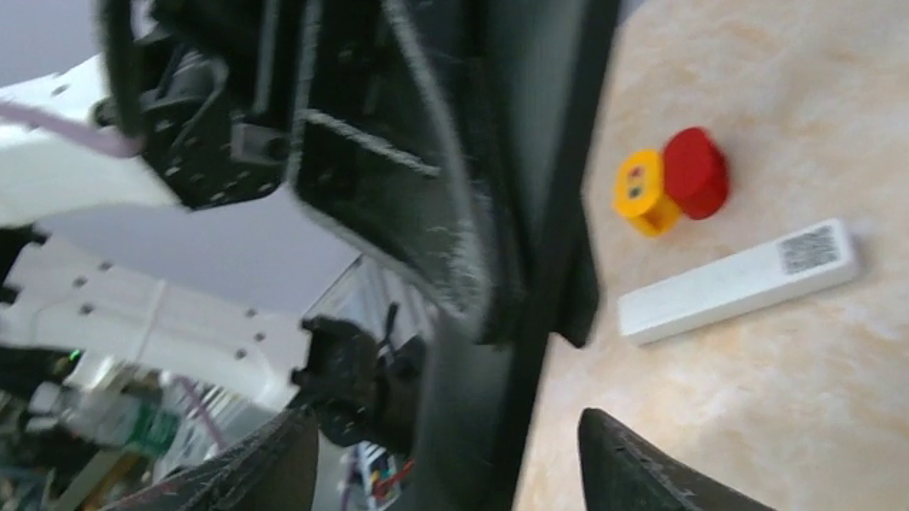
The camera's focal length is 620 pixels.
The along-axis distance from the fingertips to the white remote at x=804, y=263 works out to 18.6 cm.
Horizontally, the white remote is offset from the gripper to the right.
